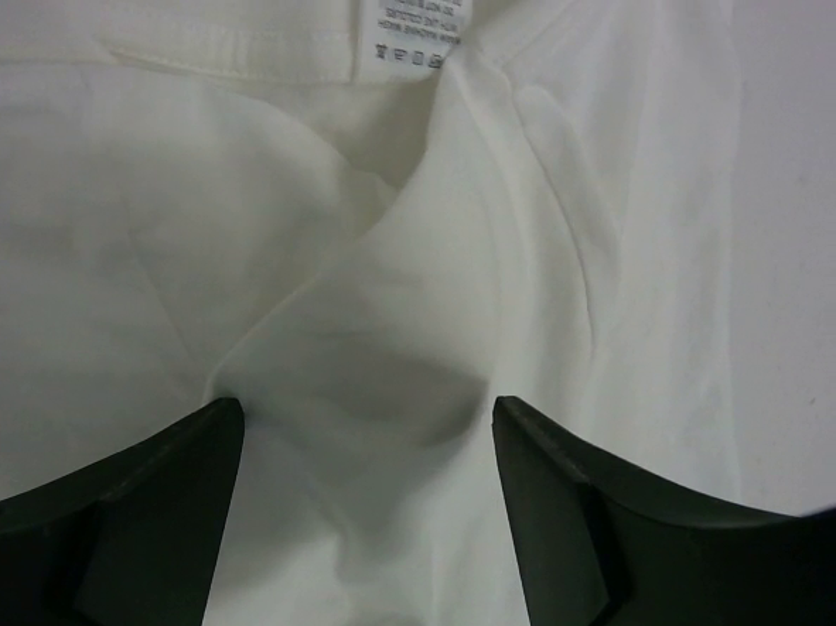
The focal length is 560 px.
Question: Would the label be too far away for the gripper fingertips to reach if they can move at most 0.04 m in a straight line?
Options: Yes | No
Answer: Yes

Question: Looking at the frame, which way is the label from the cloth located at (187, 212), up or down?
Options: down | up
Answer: up

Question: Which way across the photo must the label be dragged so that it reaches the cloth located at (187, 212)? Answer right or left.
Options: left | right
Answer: left

